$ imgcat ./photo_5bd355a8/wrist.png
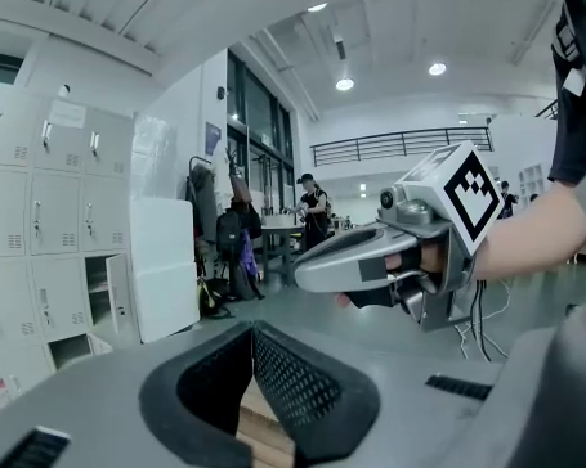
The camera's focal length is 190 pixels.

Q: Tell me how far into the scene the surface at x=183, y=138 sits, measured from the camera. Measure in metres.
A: ~1.93 m.
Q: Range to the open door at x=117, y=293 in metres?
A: ~0.82 m.
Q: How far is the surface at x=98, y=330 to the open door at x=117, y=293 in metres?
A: ~0.32 m.
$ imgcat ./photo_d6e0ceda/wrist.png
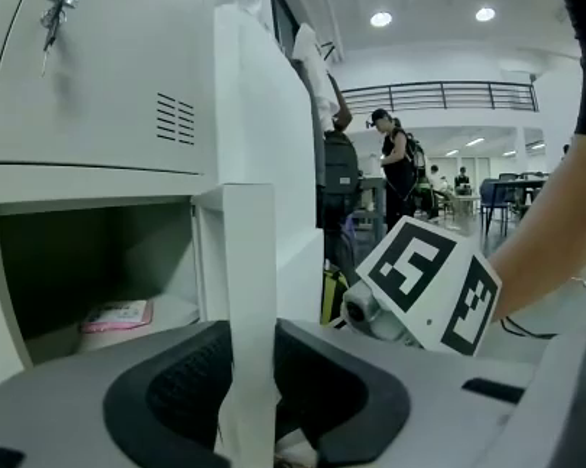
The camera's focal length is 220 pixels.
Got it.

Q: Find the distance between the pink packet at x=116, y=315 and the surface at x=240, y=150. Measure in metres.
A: ~0.38 m.
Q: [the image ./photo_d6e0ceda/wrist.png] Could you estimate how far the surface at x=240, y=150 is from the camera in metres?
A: ~0.34 m.
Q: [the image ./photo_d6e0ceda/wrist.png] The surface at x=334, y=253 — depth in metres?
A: ~1.43 m.
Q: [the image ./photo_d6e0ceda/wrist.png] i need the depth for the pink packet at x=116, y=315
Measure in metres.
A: ~0.31 m.
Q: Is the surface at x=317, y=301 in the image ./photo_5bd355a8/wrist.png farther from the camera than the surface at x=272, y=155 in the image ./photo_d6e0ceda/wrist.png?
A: Yes.
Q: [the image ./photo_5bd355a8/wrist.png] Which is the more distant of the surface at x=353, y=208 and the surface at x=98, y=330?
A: The surface at x=353, y=208.
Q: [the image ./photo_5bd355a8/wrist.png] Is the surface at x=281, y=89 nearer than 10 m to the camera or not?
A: Yes.
